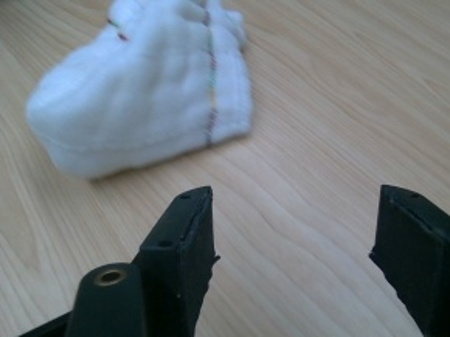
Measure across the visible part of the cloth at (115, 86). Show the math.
Real size ≈ 13.7 cm
Edges: (27, 109), (240, 54)
Size in pixels = √((240 - 27)² + (109 - 54)²) = 220 px
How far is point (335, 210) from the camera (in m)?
0.20
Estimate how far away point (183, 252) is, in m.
0.07
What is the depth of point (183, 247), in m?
0.07
